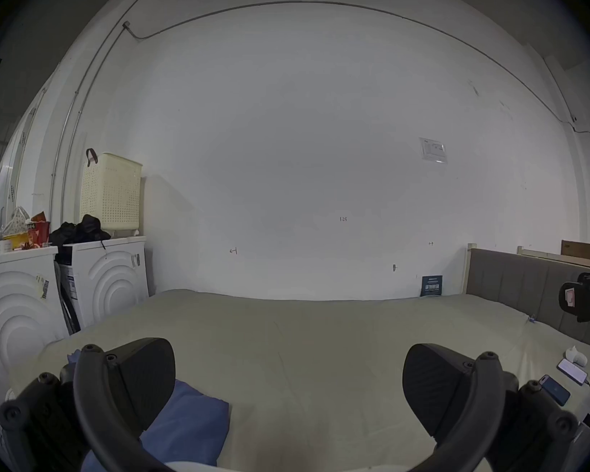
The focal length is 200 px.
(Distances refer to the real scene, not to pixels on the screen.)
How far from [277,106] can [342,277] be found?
113.0cm

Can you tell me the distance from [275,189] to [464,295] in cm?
141.2

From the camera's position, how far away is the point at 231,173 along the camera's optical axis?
1.16 m

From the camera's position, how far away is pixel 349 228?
3.757 ft

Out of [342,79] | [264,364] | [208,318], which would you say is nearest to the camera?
[264,364]

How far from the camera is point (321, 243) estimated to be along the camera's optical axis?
1150mm

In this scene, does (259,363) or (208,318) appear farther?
(208,318)

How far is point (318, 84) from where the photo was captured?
1124 millimetres

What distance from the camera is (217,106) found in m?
1.15

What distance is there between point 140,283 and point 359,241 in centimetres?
135.3

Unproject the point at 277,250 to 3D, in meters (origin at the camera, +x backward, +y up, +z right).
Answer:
(-1.158, -0.084, -0.103)

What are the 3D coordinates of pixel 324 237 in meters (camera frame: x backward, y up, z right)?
(-1.149, -0.007, 0.167)

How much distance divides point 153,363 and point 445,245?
1510 millimetres

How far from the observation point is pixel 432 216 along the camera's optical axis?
112.9 cm

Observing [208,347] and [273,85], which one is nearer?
[208,347]

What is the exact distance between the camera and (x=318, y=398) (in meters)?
0.37

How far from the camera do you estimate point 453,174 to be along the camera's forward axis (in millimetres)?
1114

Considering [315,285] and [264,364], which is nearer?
[264,364]

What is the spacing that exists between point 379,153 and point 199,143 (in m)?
1.14

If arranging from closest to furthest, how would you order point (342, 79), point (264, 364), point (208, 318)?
1. point (264, 364)
2. point (208, 318)
3. point (342, 79)

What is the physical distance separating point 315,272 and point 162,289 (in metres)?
1.05

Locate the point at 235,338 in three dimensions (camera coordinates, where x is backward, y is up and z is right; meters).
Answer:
(-0.639, -0.360, -0.209)

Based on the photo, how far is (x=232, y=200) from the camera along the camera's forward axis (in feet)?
3.81
